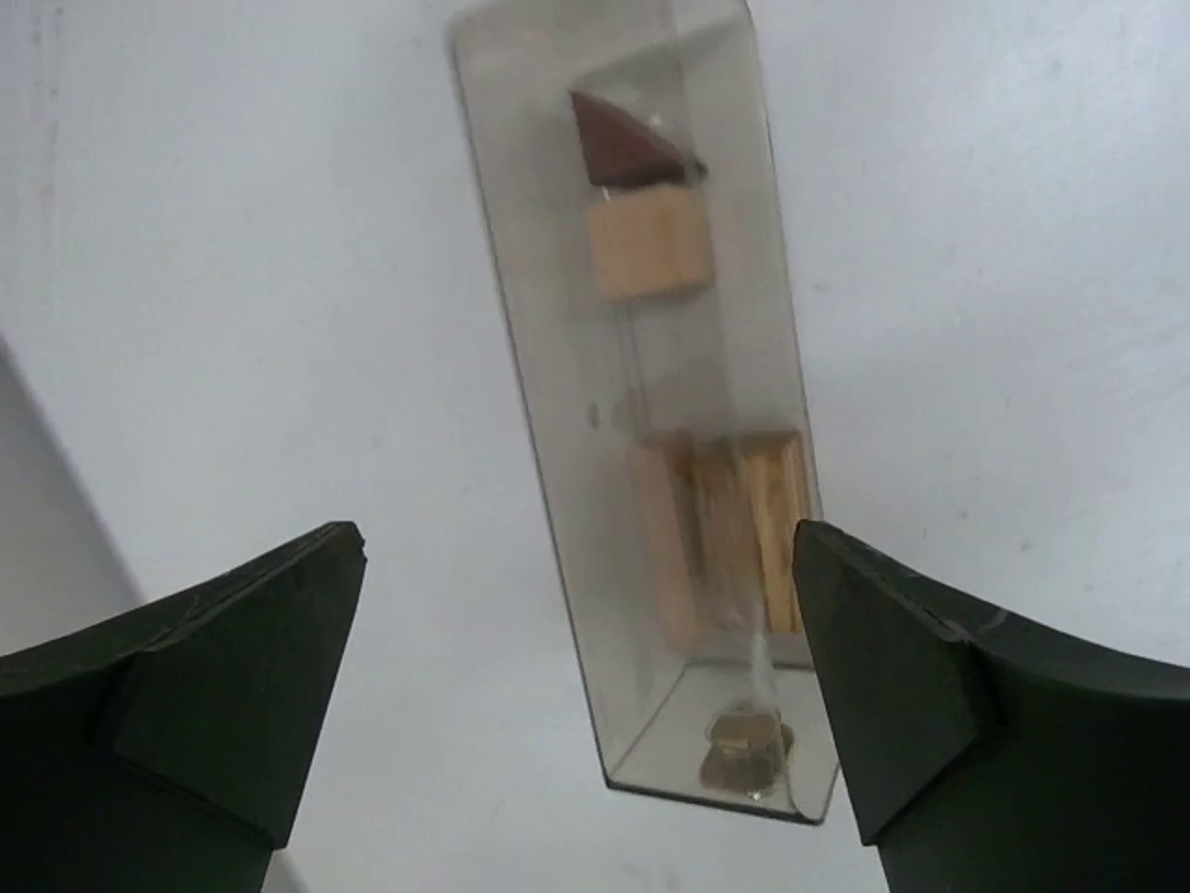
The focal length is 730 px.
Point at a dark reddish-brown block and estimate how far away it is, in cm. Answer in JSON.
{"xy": [631, 140], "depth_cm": 23.6}
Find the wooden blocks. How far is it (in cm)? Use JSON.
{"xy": [651, 248], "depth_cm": 23.9}
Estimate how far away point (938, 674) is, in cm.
8.6
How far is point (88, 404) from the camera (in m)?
0.45
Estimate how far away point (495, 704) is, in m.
0.34
